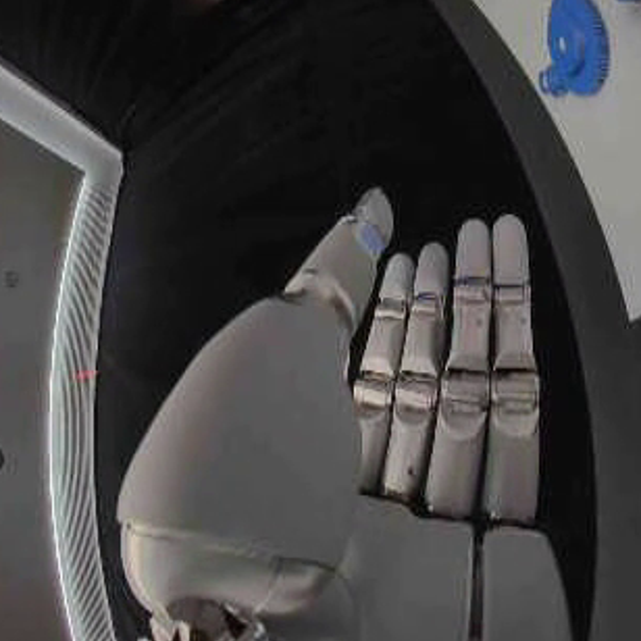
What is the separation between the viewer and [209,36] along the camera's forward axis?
1.03 metres

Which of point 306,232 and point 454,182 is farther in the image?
point 306,232

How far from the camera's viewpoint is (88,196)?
122.6 centimetres

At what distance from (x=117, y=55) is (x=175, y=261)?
1024mm

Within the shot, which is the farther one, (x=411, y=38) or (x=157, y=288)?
(x=157, y=288)

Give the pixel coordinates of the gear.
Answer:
[573, 38]

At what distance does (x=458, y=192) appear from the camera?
0.60 m

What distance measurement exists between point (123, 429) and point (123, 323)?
384mm

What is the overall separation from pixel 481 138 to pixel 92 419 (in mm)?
1772

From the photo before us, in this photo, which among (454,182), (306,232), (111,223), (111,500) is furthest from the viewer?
(111,223)

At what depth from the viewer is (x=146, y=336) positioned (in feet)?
3.33

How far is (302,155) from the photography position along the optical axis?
32.01 inches

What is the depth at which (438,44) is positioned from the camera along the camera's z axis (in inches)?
26.34

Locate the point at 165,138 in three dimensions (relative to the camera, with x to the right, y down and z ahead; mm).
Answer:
(-794, -753, 1212)

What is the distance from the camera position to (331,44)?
0.84m

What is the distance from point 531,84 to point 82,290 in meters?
1.73

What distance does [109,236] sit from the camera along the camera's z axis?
1315 millimetres

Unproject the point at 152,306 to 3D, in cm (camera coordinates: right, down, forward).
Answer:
(-67.5, -4.7, 102.0)
